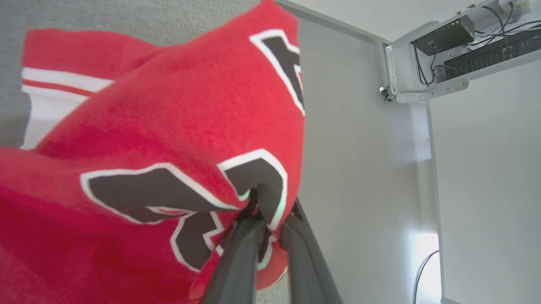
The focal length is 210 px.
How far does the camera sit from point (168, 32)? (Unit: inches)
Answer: 7.6 inches
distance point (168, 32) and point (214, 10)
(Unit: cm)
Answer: 6.4 centimeters
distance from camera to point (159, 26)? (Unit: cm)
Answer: 18.8 centimeters
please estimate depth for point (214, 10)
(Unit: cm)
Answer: 22.6 centimeters
